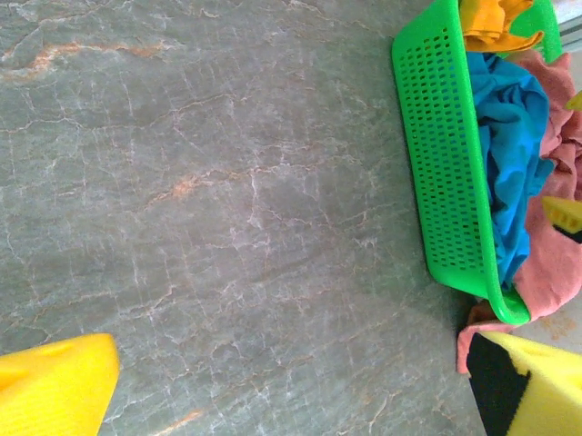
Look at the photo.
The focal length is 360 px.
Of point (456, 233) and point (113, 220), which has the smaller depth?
point (113, 220)
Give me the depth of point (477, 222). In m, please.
0.352 metres
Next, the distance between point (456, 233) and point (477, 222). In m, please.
0.030 metres
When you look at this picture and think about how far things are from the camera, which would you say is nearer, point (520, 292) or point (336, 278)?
point (336, 278)
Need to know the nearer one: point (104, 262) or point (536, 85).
point (104, 262)
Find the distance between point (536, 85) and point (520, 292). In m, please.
0.225 metres
